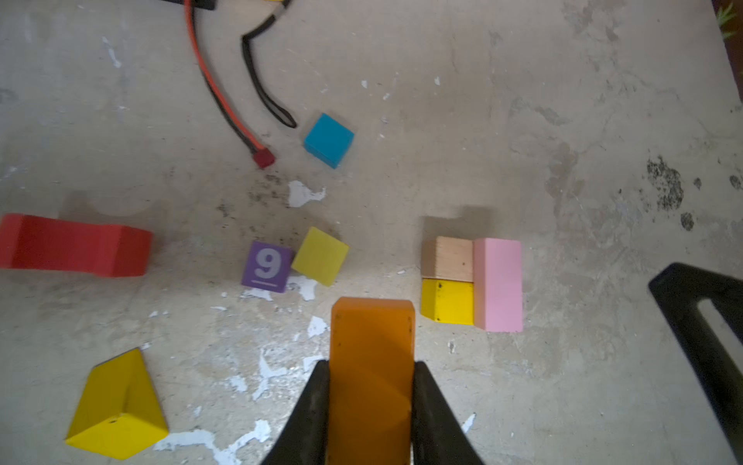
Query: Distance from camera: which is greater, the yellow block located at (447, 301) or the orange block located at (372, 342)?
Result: The yellow block
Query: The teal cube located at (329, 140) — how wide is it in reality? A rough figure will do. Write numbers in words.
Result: Thirty-one millimetres
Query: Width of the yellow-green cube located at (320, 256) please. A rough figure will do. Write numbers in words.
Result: Thirty millimetres
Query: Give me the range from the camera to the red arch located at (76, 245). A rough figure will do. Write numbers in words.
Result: One hundred sixty-seven millimetres
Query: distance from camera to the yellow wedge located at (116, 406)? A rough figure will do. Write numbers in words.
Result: One hundred fifty millimetres
